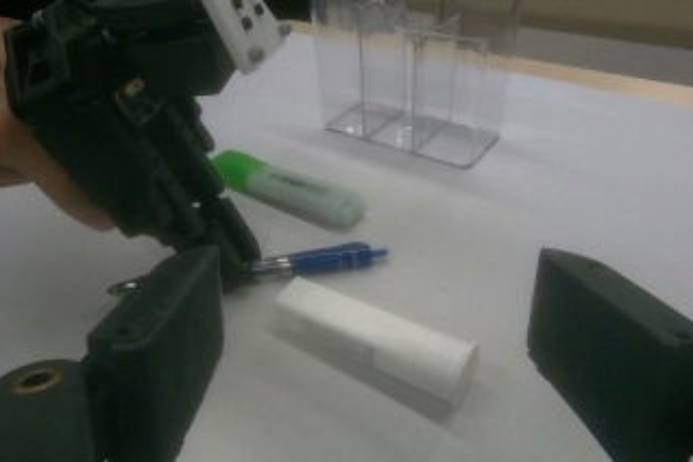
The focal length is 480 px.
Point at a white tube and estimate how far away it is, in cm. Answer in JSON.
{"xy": [428, 358], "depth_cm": 18.2}
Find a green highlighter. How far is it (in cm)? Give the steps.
Location: (306, 195)
Opposite edges: (280, 206), (292, 173)
Apparent size = √((292 - 280)² + (206 - 173)²) = 35 px
Real size ≈ 2.3 cm
Depth = focal length × real size / apparent size = 480 × 2.3 / 35 = 31.5 cm
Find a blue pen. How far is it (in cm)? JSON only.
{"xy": [351, 256], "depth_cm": 25.5}
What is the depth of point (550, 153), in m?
0.332
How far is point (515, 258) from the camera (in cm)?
25.4
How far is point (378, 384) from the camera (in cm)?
20.2
